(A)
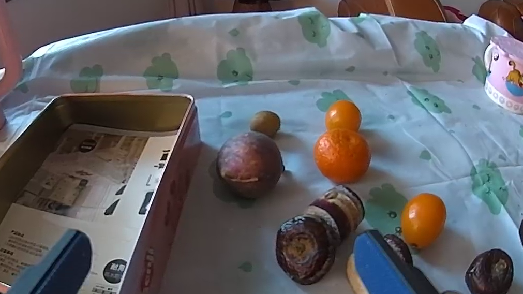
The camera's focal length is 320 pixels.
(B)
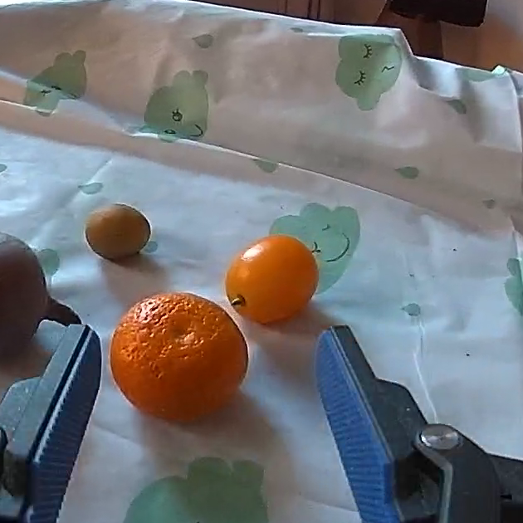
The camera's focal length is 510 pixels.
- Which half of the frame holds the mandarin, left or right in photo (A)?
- right
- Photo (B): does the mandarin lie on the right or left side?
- left
